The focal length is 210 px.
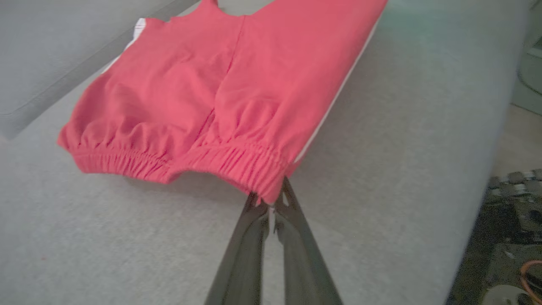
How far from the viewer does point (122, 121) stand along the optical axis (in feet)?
0.589

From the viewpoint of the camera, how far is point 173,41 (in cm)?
25.3

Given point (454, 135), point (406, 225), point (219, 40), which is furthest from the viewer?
point (219, 40)

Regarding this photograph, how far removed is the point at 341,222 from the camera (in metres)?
0.156

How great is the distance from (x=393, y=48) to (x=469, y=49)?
0.328 feet

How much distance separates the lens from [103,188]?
0.596 ft

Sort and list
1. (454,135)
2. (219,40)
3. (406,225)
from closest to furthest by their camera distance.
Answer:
(406,225) → (454,135) → (219,40)

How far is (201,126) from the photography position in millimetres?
176

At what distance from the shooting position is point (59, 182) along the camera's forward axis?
194 millimetres

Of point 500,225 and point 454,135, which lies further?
point 454,135

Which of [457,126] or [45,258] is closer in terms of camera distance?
[45,258]

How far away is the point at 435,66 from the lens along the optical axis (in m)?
0.221

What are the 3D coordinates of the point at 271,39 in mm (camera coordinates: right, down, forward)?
(0, -135, 226)

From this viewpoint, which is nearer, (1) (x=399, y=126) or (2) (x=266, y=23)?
(1) (x=399, y=126)

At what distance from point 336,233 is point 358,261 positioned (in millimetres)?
23

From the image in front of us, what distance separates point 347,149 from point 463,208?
0.106 m

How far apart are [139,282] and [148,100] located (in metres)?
0.163

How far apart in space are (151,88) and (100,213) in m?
0.129

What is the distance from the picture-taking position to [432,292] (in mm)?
141

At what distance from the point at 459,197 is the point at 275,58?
0.209 metres

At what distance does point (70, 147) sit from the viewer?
16.3 centimetres

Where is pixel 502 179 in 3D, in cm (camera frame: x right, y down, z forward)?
(21.1, 1.6, 17.7)

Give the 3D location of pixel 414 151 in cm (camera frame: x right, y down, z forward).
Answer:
(12.7, -0.9, 18.0)
